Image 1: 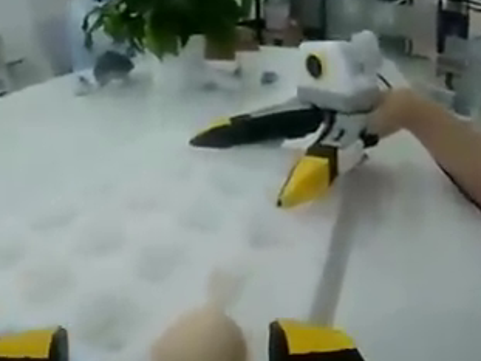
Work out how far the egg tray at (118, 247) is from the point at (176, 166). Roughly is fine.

13 centimeters.

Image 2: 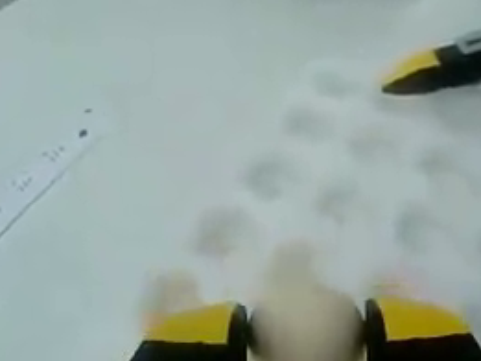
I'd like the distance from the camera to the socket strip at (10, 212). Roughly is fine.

30 centimeters.

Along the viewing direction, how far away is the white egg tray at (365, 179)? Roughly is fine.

23 centimeters.

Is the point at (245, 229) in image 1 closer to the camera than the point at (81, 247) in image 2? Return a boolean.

True

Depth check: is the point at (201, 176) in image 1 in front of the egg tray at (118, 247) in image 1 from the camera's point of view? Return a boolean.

False

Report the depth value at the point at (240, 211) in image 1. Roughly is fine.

25 centimeters.

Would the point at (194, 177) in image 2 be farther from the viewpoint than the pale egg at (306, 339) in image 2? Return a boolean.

True

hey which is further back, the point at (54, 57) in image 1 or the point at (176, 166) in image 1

The point at (54, 57) in image 1.

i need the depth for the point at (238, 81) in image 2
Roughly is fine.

37 centimeters.

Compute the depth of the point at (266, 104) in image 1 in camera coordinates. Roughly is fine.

62 centimeters.

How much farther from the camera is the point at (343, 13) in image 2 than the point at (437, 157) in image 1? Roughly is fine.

10 centimeters.

